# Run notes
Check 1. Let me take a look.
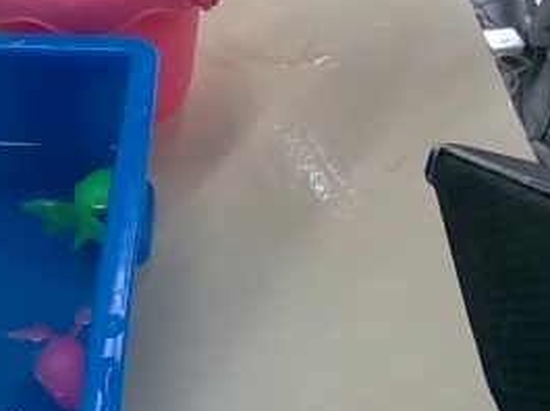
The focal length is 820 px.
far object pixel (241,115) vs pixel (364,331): pixel (241,115)
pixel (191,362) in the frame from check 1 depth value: 31 centimeters
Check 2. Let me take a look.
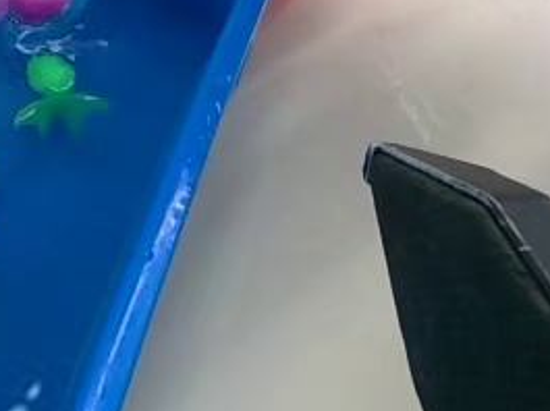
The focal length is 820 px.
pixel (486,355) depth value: 8 centimeters
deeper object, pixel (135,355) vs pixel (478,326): pixel (135,355)
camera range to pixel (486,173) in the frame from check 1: 9 centimeters
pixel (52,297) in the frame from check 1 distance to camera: 30 centimeters
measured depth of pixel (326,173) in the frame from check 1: 38 centimeters
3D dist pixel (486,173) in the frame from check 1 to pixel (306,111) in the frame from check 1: 32 centimeters
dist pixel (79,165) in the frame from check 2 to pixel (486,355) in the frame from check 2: 25 centimeters
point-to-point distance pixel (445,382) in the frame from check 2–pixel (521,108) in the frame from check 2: 37 centimeters
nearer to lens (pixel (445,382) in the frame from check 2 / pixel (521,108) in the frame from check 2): pixel (445,382) in the frame from check 2
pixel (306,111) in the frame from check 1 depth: 41 centimeters
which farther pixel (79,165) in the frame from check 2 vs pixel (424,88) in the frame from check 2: pixel (424,88) in the frame from check 2
